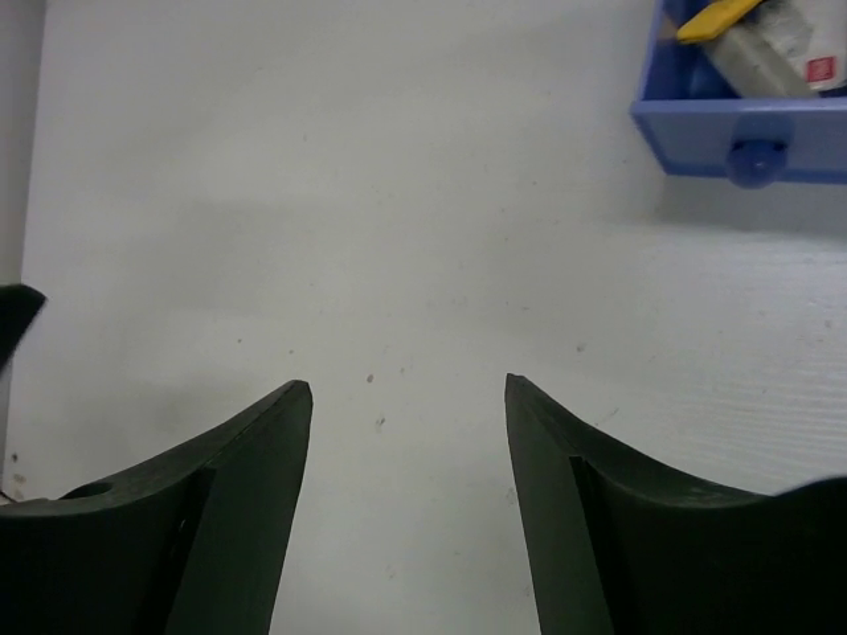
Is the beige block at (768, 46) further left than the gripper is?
Nope.

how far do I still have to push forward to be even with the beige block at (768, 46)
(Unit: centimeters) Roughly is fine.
11 centimeters.

